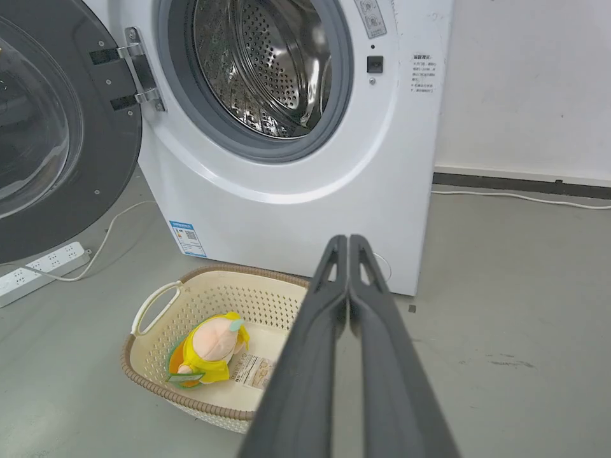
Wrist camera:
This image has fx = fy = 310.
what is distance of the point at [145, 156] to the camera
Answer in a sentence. The depth of the point at [145, 156] is 676 millimetres.
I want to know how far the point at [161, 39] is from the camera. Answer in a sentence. Looking through the camera, the point at [161, 39] is about 525 millimetres away.
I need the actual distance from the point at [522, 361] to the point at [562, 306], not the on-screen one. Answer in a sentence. Between the point at [522, 361] and the point at [562, 306], the distance is 184 millimetres.
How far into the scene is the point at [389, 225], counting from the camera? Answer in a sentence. The scene depth at the point at [389, 225] is 553 millimetres.
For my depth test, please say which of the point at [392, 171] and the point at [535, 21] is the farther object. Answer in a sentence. Ranking the point at [392, 171] and the point at [535, 21] by depth, the farther comes out as the point at [535, 21].
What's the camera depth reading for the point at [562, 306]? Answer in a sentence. The point at [562, 306] is at a depth of 603 millimetres.
